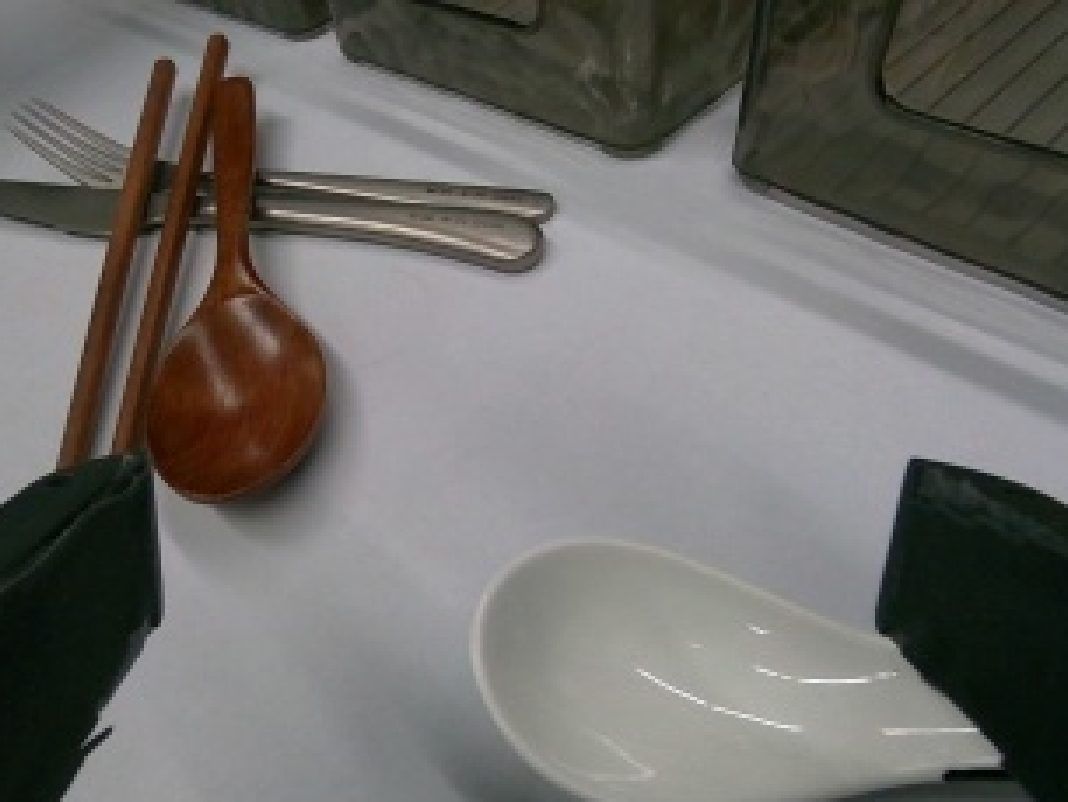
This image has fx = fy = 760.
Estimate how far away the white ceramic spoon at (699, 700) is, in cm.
10.7
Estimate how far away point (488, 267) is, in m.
0.203
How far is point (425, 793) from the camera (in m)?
0.122
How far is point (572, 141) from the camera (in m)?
0.234
